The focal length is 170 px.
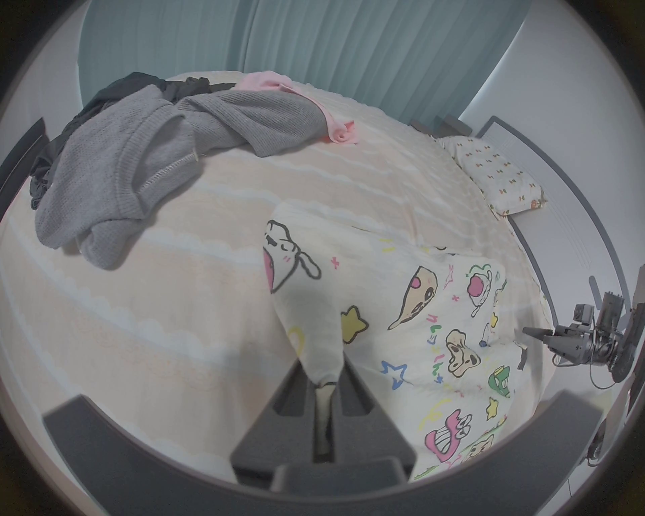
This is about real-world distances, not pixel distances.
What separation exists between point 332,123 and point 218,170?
0.210m

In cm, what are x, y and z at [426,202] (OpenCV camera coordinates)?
(19.5, -10.5, 28.9)

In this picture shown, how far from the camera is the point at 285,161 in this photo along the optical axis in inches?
8.80

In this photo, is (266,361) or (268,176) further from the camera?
(268,176)

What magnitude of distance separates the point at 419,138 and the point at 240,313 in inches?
41.91

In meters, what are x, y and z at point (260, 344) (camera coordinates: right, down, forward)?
(-0.042, 0.059, 0.108)

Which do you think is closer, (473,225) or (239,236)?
(239,236)

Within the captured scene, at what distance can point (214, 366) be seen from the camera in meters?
0.091

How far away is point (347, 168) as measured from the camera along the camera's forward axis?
25.7cm

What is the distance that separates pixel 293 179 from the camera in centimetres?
20.5

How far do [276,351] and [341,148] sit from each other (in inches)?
13.33

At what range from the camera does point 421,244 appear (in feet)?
0.700

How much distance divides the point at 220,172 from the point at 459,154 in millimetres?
1154

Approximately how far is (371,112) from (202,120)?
848 mm

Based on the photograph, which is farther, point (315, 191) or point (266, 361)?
point (315, 191)

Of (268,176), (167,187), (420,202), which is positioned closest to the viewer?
(167,187)

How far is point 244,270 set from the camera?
13.1 cm

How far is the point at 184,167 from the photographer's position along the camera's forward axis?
13.9cm

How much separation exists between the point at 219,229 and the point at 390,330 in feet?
0.544

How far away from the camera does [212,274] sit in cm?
12.1

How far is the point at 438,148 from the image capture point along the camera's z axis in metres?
0.754

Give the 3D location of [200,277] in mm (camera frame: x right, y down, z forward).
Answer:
(-94, 15, 117)

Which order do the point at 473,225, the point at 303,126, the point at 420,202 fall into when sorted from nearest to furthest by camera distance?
the point at 303,126 < the point at 420,202 < the point at 473,225
